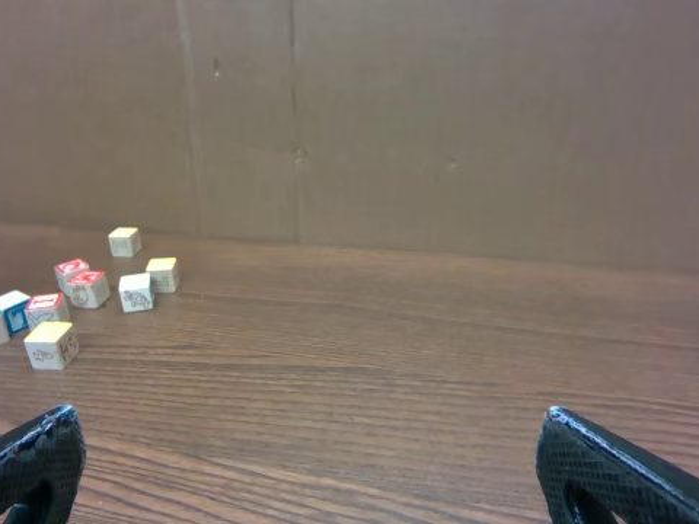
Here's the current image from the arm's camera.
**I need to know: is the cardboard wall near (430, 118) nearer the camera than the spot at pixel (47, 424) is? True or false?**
False

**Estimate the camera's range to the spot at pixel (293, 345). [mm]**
435 mm, roughly.

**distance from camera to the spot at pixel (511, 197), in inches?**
I'd say 22.9 in.

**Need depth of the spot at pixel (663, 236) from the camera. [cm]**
Roughly 57.4 cm from the viewpoint.

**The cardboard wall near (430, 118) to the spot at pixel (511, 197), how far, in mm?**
Roughly 136 mm in a straight line.

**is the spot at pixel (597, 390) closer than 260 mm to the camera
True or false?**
False

